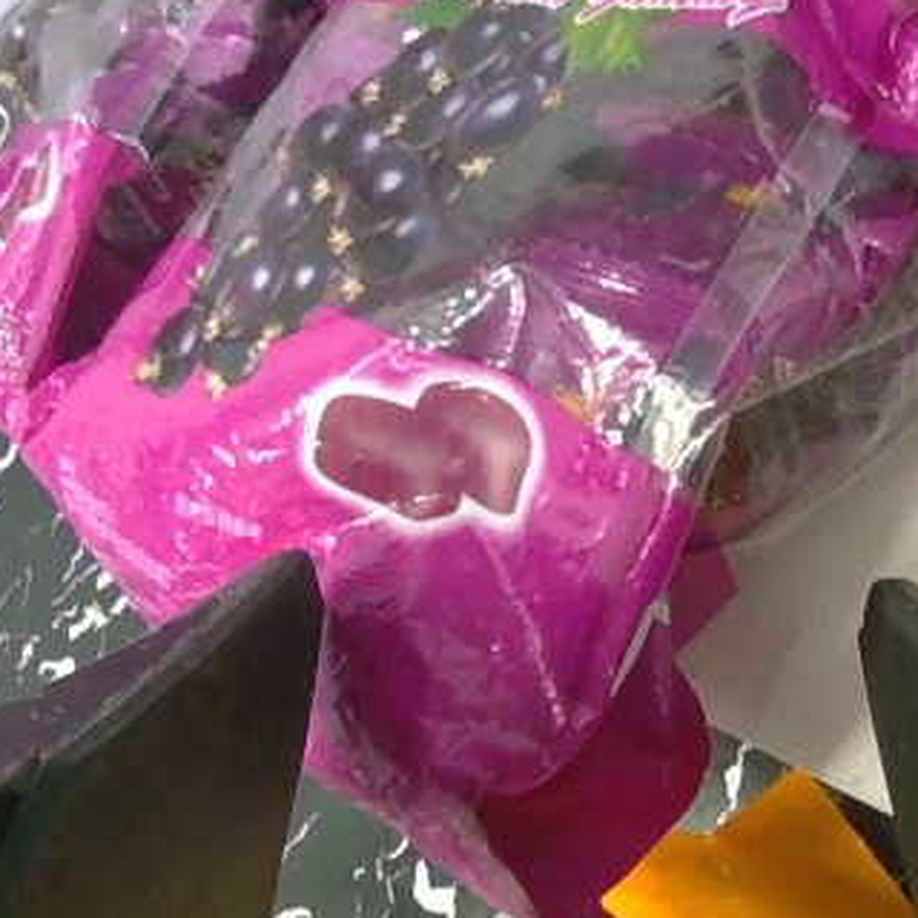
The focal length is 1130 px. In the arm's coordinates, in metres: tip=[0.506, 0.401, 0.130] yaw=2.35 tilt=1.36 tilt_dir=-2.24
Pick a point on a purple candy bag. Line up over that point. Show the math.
Purple candy bag: pixel (615, 142)
Going straight down, the gripper lands at: (577, 603)
Error right in the picture ≈ 0.024 m
Error up in the picture ≈ 0.045 m
Picture right, in the arm's axes = (cos(yaw), sin(yaw)) = (cos(2.35), sin(2.35)) = (-0.703, 0.711)
Picture up, in the arm's axes = (-sin(yaw), cos(yaw)) = (-0.711, -0.703)
Move = error right * picture right + error up * picture up = 0.024 * (-0.703, 0.711) + 0.045 * (-0.711, -0.703) = (-0.049, -0.015) m
Target = tip + move = (0.506, 0.401) + (-0.049, -0.015) = (0.457, 0.386) m
Length of the move = sqrt((-0.049)^2 + (-0.015)^2) = 0.051 m
Already lined up (within 0.02 m)? 0.051 >= 0.02, so no
